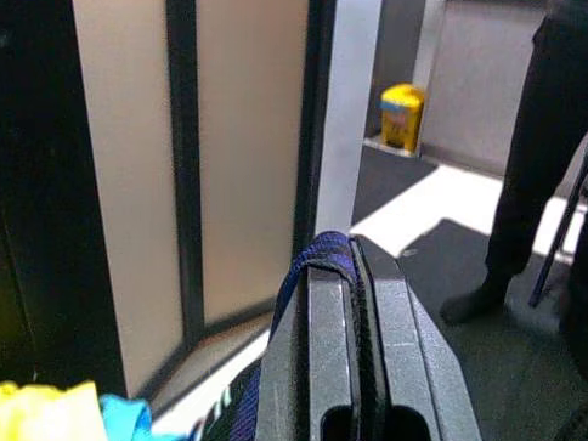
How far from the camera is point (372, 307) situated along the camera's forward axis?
0.270 feet

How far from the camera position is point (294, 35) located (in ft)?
3.067

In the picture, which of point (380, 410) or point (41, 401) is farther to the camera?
point (41, 401)

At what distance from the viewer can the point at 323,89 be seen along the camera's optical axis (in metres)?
1.016

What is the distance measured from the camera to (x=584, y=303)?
1.146 metres

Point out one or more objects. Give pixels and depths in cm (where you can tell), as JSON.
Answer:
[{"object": "yellow container", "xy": [402, 114]}, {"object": "pale panelled door", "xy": [191, 123], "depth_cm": 84.7}]

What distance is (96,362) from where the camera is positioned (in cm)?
52.7

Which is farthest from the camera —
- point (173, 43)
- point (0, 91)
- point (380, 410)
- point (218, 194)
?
point (218, 194)

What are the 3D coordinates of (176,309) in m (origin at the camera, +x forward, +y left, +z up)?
(0.982, 0.235, -0.176)

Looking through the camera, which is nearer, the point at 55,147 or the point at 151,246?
the point at 55,147

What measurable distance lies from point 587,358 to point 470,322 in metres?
0.258

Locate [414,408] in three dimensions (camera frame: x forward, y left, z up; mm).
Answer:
(68, -16, -26)

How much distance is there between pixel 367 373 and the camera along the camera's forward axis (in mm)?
76

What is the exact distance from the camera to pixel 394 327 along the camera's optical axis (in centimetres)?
7.9

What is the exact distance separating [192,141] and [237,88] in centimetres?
13.1

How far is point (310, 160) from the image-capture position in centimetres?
107.2

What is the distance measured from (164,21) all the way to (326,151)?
484mm

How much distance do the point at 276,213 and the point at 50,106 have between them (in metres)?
0.716
